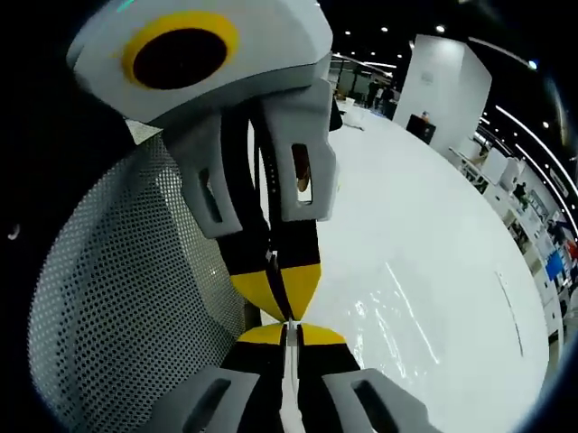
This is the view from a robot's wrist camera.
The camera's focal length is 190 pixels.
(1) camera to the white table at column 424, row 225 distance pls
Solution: approx. 325 millimeters
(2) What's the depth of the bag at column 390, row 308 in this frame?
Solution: approx. 200 millimeters
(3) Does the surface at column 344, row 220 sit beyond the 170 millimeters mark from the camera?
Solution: yes
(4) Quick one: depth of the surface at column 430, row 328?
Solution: approx. 181 millimeters
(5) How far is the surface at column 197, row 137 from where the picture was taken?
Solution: approx. 72 millimeters
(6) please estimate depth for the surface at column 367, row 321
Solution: approx. 188 millimeters
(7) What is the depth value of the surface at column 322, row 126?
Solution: approx. 70 millimeters
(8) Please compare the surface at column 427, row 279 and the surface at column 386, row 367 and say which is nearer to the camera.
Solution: the surface at column 386, row 367
